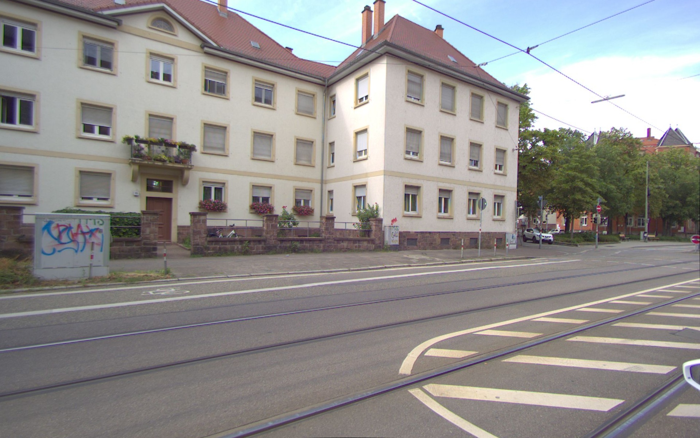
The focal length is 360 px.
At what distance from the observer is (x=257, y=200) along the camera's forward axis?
21.1 m

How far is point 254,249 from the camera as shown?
1483 cm

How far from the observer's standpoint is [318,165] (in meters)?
23.3

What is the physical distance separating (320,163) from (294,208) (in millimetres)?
3389

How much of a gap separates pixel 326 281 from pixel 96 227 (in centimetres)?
576

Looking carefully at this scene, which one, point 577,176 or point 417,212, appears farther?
point 577,176

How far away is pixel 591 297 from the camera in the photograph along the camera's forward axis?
7.91 m

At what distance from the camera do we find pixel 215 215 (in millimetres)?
19737

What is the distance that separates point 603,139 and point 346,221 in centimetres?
5208

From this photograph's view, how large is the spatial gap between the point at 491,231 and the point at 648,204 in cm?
4144

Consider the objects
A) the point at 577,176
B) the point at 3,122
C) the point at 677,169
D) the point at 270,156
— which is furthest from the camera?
the point at 677,169

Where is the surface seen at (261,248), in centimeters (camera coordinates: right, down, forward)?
(-381, 109, 1500)

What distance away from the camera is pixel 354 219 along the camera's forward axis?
20593 millimetres

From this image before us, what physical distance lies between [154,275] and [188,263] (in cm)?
227

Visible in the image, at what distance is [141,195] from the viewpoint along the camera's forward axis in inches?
697

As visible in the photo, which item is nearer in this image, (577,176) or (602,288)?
(602,288)

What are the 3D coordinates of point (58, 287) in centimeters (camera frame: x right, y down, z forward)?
(-619, 133, 756)

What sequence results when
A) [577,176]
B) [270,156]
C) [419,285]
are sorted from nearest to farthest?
[419,285]
[270,156]
[577,176]

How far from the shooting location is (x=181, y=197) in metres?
18.8

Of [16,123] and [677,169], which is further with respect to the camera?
[677,169]

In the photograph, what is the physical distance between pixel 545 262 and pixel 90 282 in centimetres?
1611

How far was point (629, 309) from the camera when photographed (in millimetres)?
6902

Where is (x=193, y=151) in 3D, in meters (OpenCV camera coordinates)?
(-8.45, -3.56, 19.04)
